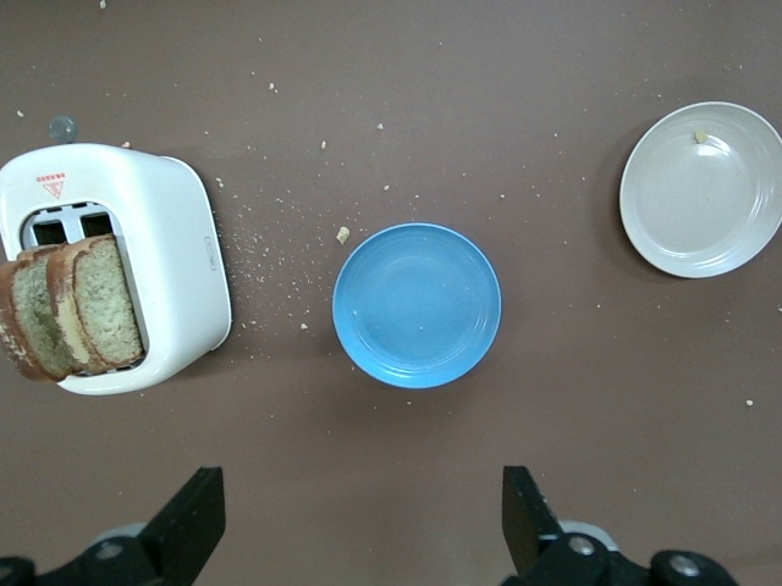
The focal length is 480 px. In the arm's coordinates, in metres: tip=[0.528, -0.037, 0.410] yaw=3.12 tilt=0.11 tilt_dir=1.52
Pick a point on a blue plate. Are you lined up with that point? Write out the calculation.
Blue plate: pixel (417, 289)
Where the gripper would land: (387, 282)
Error right in the picture ≈ 0.035 m
Error up in the picture ≈ -0.009 m
Picture right, in the arm's axes = (cos(yaw), sin(yaw)) = (cos(3.12), sin(3.12)) = (-1.000, 0.022)
Picture up, in the arm's axes = (-sin(yaw), cos(yaw)) = (-0.022, -1.000)
Move = error right × picture right + error up × picture up = 0.035 × (-1.000, 0.022) + (-0.009) × (-0.022, -1.000) = (-0.035, 0.010) m
Goal = tip + move = (0.528, -0.037) + (-0.035, 0.010) = (0.493, -0.027) m
Length of the move = √((-0.035)² + 0.010²) = 0.036 m
Lined up (within 0.02 m)? 0.036 ≥ 0.02, so no
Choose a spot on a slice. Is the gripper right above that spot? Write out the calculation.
Slice: pixel (86, 275)
Where the gripper would land: (387, 282)
Error right in the picture ≈ -0.227 m
Error up in the picture ≈ 0.046 m
Picture right, in the arm's axes = (cos(yaw), sin(yaw)) = (cos(3.12), sin(3.12)) = (-1.000, 0.022)
Picture up, in the arm's axes = (-sin(yaw), cos(yaw)) = (-0.022, -1.000)
Move = error right × picture right + error up × picture up = -0.227 × (-1.000, 0.022) + 0.046 × (-0.022, -1.000) = (0.226, -0.051) m
Goal = tip + move = (0.528, -0.037) + (0.226, -0.051) = (0.754, -0.088) m
Length of the move = √(0.226² + (-0.051)²) = 0.232 m
Lined up (within 0.02 m)? 0.232 ≥ 0.02, so no
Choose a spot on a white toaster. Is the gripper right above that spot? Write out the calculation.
White toaster: pixel (66, 192)
Where the gripper would land: (387, 282)
Error right in the picture ≈ -0.264 m
Error up in the picture ≈ 0.110 m
Picture right, in the arm's axes = (cos(yaw), sin(yaw)) = (cos(3.12), sin(3.12)) = (-1.000, 0.022)
Picture up, in the arm's axes = (-sin(yaw), cos(yaw)) = (-0.022, -1.000)
Move = error right × picture right + error up × picture up = -0.264 × (-1.000, 0.022) + 0.110 × (-0.022, -1.000) = (0.262, -0.116) m
Goal = tip + move = (0.528, -0.037) + (0.262, -0.116) = (0.790, -0.153) m
Length of the move = √(0.262² + (-0.116)²) = 0.287 m
Lined up (within 0.02 m)? 0.287 ≥ 0.02, so no
